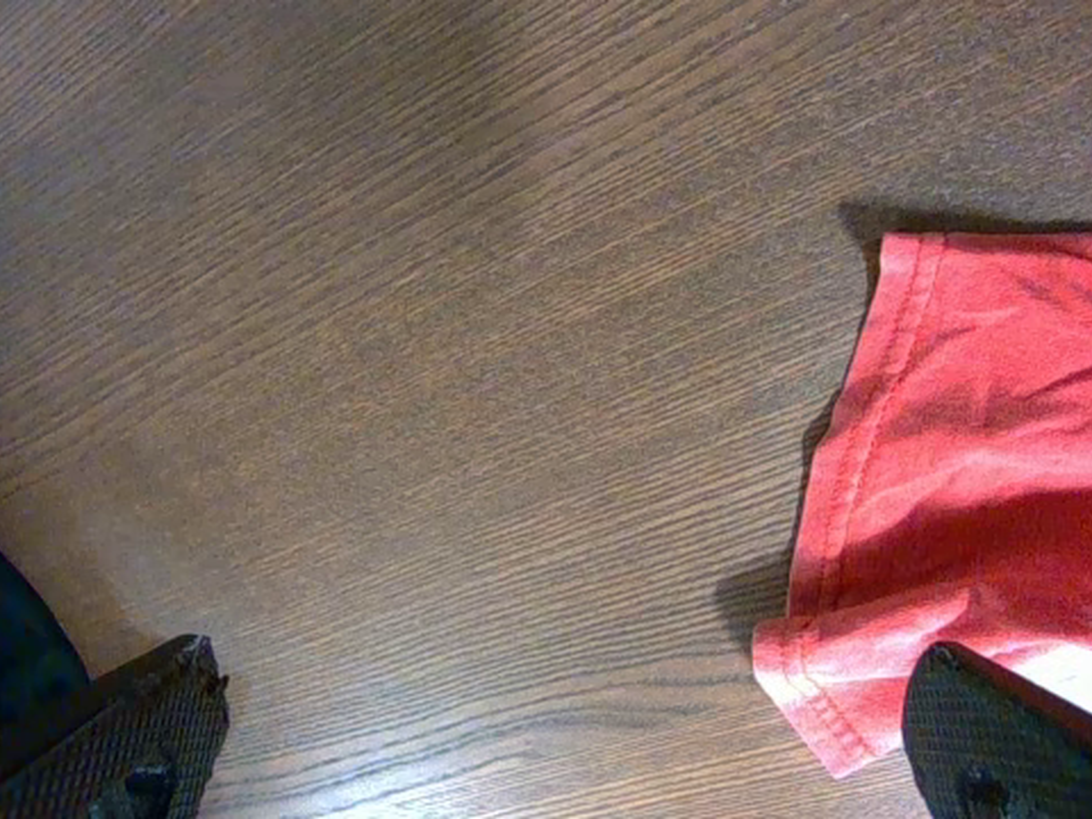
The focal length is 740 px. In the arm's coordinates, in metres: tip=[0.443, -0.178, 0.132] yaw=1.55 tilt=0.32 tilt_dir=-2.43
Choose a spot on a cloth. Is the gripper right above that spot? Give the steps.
Cloth: at (1054, 499)
Where the gripper would land: (664, 436)
Error right in the image ~ 0.107 m
Error up in the image ~ -0.010 m
Image right, in the arm's axes = (cos(yaw), sin(yaw)) = (cos(1.55), sin(1.55)) = (0.021, 1.000)
Image up, in the arm's axes = (-sin(yaw), cos(yaw)) = (-1.000, 0.021)
Move = error right * image right + error up * image up = 0.107 * (0.021, 1.000) + (-0.010) * (-1.000, 0.021) = (0.012, 0.107) m
Target = tip + move = (0.443, -0.178) + (0.012, 0.107) = (0.455, -0.071) m
Length of the move = sqrt(0.012**2 + 0.107**2) = 0.108 m
Lined up (within 0.02 m)? 0.108 >= 0.02, so no
